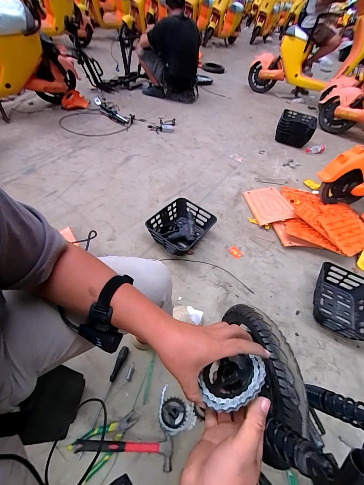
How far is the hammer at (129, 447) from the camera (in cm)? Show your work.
Edges: (74, 442), (171, 463)
Physical span across the line of sight ≈ 28.5 cm
Apparent span = √((171 - 74)² + (463 - 442)²) = 99 px
Focal length ≈ 220 px
Depth = focal length × physical span / apparent span = 220 × 28.5 / 99 = 63.3 cm
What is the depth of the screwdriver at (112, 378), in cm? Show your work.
Edges: (125, 346), (93, 430)
Physical span across the line of sight ≈ 28.9 cm
Apparent span = √((125 - 93)² + (430 - 346)²) = 90 px
Depth = focal length × physical span / apparent span = 220 × 28.9 / 90 = 70.6 cm
